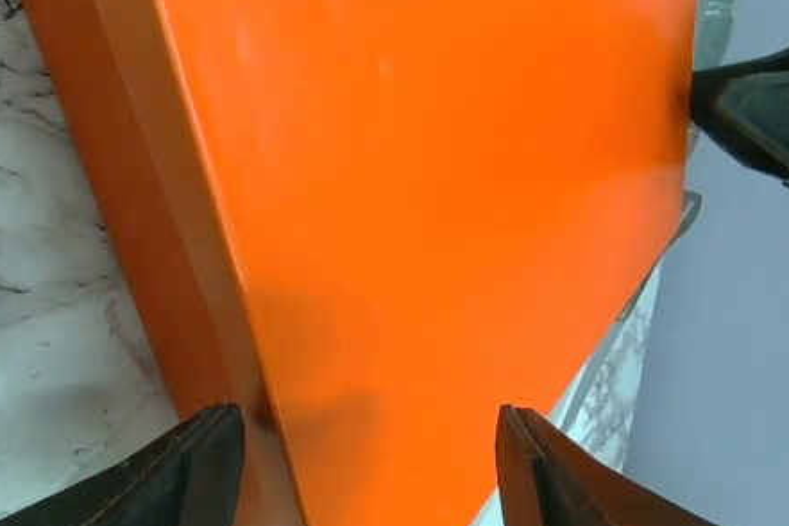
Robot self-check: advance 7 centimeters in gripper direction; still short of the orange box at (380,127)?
no
